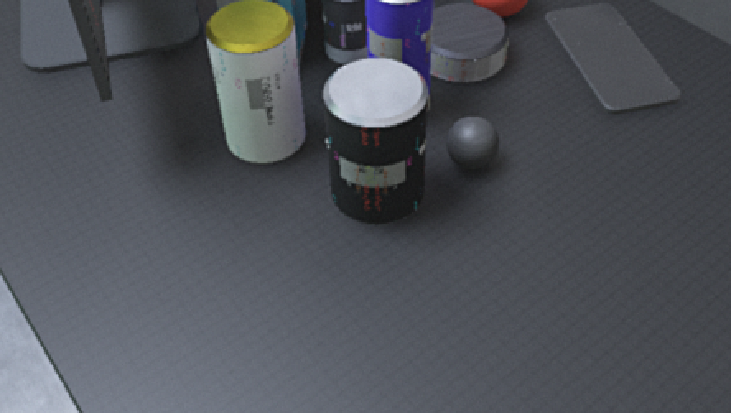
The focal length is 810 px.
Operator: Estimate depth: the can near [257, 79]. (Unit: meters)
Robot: 0.604 m
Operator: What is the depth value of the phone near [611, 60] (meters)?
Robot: 0.744 m
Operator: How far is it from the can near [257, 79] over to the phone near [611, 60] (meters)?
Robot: 0.342 m
